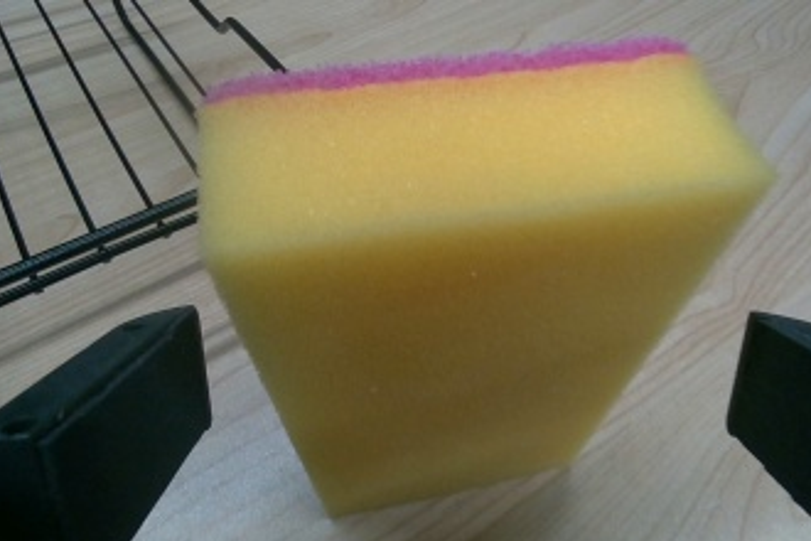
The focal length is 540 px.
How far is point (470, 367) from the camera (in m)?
0.085
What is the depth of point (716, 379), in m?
0.168
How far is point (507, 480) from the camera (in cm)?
14.9
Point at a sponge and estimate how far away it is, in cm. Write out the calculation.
Pixel: (470, 269)
Edge pixels: (231, 314), (771, 182)
Size in pixels = √((771 - 231)² + (314 - 182)²) = 556 px
Actual size ≈ 6.6 cm
Distance = focal length × actual size / size in pixels = 540 × 6.6 / 556 = 6.4 cm
